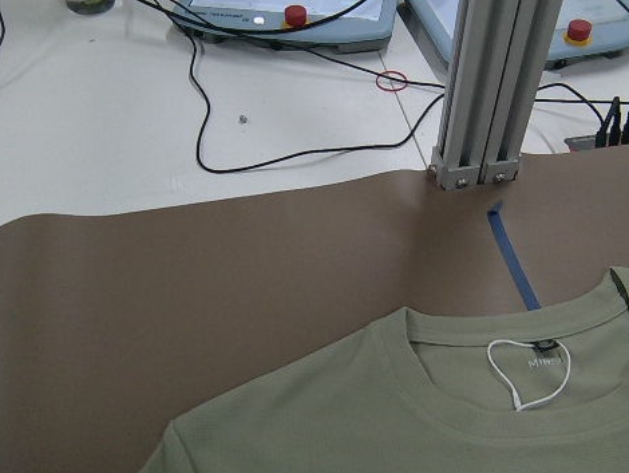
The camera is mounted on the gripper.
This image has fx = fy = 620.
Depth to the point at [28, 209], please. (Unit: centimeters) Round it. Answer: approx. 67 cm
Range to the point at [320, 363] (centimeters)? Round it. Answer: approx. 41 cm
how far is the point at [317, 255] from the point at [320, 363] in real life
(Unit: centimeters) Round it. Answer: approx. 10 cm
